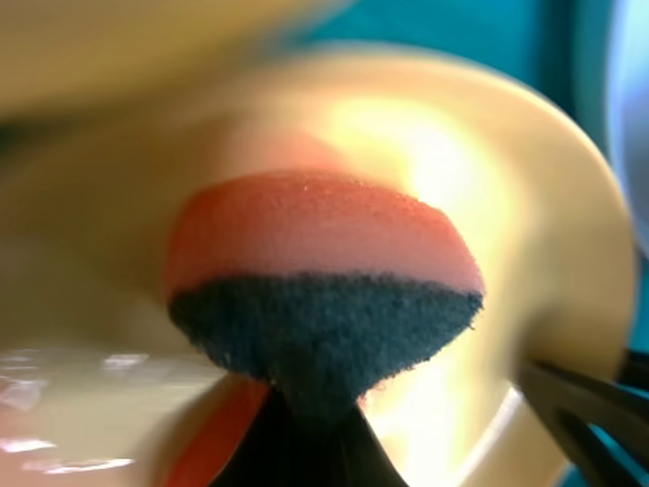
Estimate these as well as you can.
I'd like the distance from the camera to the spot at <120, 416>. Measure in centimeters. Its depth is about 10.0 cm.
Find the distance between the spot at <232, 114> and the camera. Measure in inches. Roughly 3.2 in from the viewpoint.
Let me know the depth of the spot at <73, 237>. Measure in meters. The depth is 0.081 m.
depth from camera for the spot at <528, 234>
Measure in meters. Maybe 0.121 m.
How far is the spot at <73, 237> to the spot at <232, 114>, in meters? Around 0.037 m, point to point.
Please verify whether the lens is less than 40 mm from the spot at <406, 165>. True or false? False
